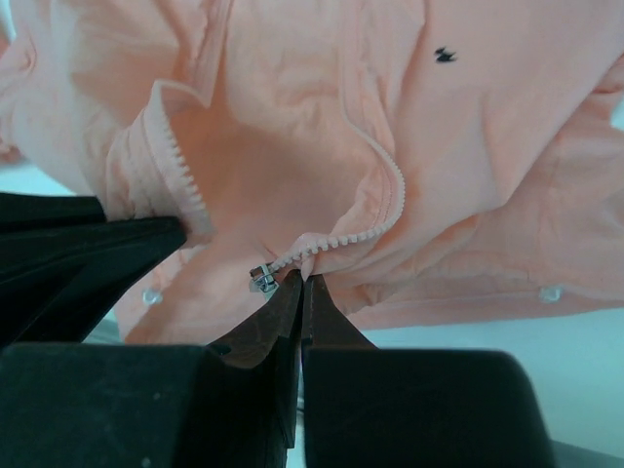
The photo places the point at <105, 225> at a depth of 0.12 m.
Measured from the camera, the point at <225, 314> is 0.34 m away.
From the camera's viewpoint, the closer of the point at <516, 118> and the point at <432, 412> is the point at <432, 412>.
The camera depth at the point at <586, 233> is 0.28 m.
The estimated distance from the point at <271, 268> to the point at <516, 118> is 0.22 m.
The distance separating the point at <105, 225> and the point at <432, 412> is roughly 0.12 m.
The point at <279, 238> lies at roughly 0.33 m from the camera.
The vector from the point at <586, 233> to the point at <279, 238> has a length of 0.24 m.
